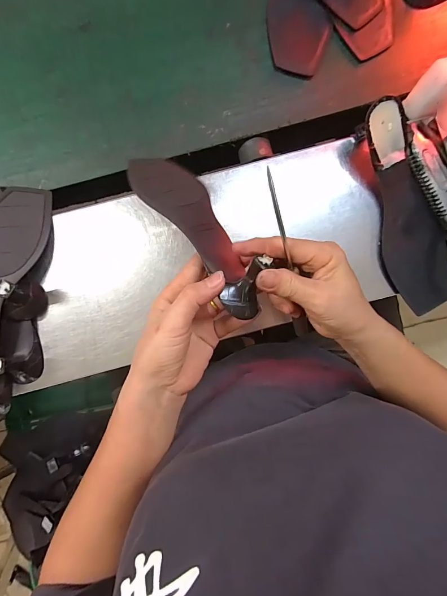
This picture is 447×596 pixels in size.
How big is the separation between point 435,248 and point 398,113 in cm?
15.9

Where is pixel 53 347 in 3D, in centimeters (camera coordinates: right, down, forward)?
(-20.4, 5.8, 39.3)

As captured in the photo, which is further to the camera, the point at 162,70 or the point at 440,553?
the point at 162,70

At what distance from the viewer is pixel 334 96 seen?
38.8cm

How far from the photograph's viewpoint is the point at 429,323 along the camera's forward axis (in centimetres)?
118.6

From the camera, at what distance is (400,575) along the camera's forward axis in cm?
16.4

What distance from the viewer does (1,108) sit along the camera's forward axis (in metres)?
0.402

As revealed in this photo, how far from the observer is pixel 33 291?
0.376 metres

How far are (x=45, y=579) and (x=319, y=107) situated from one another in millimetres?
566

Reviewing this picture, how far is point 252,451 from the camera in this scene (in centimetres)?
22.7

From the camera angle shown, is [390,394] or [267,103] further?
[267,103]

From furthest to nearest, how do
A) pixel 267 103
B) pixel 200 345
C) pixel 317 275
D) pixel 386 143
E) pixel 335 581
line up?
pixel 267 103, pixel 386 143, pixel 200 345, pixel 317 275, pixel 335 581

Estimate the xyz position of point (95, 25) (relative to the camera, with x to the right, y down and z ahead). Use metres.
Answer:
(-0.162, -0.350, 0.402)

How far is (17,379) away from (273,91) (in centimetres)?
47.7

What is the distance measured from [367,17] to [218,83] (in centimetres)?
19.9

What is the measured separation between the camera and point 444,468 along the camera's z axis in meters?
0.206

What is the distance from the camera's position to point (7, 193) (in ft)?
1.273

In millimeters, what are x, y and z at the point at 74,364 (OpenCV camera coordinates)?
(-179, 78, 393)

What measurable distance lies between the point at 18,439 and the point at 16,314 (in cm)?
38.4

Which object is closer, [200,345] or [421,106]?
[200,345]

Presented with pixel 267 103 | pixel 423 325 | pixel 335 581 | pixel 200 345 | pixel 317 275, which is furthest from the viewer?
pixel 423 325

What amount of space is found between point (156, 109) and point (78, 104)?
0.097m

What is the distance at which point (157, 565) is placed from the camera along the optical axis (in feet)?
0.624
